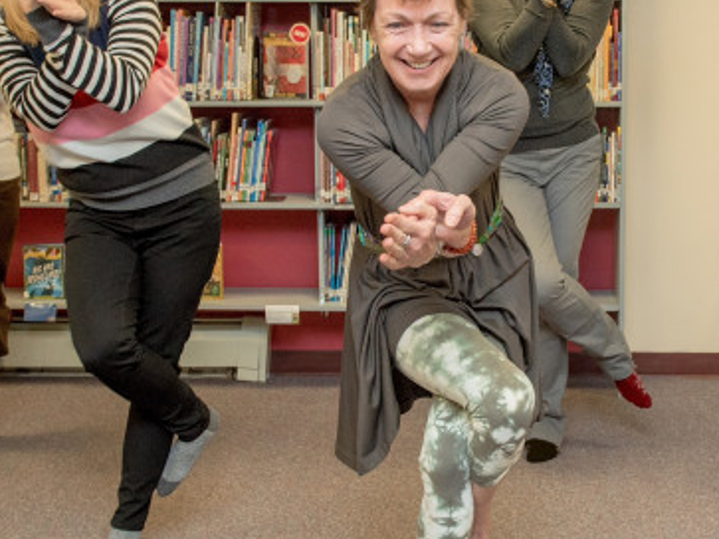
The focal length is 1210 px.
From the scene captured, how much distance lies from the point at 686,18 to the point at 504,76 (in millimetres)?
2693

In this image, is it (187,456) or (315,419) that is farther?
(315,419)

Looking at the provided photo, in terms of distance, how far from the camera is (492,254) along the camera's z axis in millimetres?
2274

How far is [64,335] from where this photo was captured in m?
4.92

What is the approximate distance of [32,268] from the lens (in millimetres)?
4880

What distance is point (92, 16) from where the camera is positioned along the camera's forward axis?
8.78 feet

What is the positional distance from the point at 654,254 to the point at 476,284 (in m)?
2.71

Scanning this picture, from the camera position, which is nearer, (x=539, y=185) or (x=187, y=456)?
(x=187, y=456)

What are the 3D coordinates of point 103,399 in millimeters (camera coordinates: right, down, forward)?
(-931, 474, 4578)

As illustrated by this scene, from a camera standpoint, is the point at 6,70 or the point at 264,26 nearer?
the point at 6,70

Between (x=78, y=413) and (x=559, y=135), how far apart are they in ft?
6.51

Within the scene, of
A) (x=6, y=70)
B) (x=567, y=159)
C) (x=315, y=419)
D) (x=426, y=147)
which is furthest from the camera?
(x=315, y=419)

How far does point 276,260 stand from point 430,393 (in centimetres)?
296

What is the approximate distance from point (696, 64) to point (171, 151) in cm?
264

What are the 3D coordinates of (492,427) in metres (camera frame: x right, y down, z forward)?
(0.22, 0.27, 2.03)

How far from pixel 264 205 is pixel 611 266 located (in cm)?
141

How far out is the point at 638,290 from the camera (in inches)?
189

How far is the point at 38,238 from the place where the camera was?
5.18m

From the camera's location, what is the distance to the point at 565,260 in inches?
145

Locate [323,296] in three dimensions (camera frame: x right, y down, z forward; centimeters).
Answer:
(-13, 10, 471)

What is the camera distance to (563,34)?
134 inches

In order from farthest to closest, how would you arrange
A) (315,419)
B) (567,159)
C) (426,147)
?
(315,419), (567,159), (426,147)

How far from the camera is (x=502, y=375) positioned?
204cm
